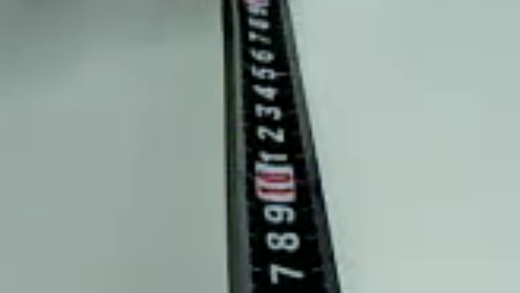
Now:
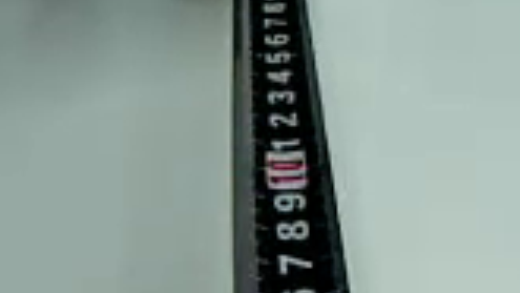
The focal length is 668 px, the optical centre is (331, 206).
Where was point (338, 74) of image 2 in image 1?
[324, 54]
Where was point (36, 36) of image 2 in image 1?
[31, 26]
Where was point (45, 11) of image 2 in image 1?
[39, 3]
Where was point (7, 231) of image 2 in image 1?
[8, 204]
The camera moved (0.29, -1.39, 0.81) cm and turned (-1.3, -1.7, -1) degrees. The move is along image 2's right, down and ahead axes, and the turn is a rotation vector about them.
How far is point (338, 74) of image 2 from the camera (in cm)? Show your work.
Same point in image 1: (324, 54)
Lens distortion: small
With the camera's turn undone = (324, 54) rotated by (1.3, 1.7, 1) degrees = (347, 38)
Parallax in y = 38 - 74 = -36 px
Pixels from centre = 38 - 206 = -168 px
Depth = (focal length × move down - pixels from centre × move ahead) / parallax = (668 × (-1.39) - (-168) × 0.81) / (-36) = (-928.52 - (-136.08)) / (-36) = -792.44 / (-36) = 22.0 cm
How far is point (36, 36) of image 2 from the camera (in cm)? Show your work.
Same point in image 1: (31, 26)
Lens distortion: too large to triangulate
Depth by eye ≈ 24.1 cm
